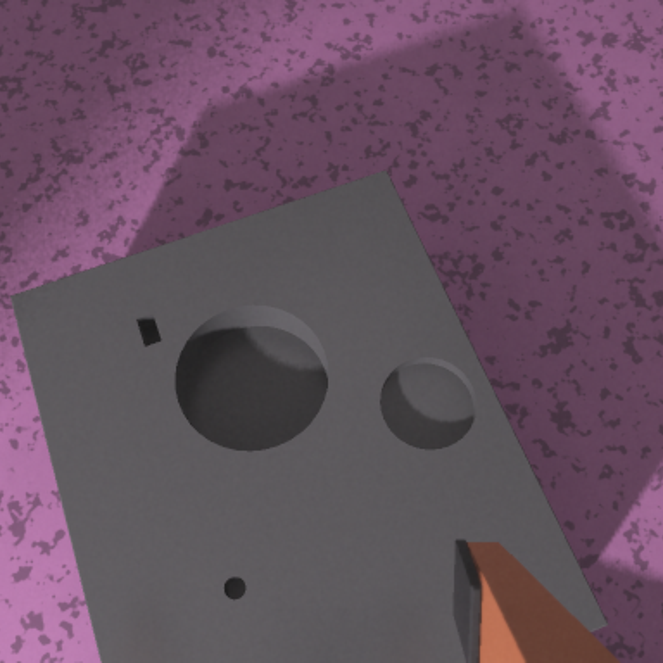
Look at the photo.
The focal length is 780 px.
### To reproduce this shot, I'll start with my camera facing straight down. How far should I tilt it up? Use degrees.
22

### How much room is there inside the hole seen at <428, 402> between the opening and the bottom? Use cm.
0.6

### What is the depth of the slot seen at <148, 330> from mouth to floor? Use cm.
1.1

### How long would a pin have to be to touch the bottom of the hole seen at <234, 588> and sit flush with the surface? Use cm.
0.9

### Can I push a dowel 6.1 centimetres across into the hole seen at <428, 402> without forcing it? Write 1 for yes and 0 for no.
0

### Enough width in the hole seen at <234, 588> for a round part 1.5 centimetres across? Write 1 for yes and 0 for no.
0

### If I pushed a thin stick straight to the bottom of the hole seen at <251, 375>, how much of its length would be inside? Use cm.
2.0

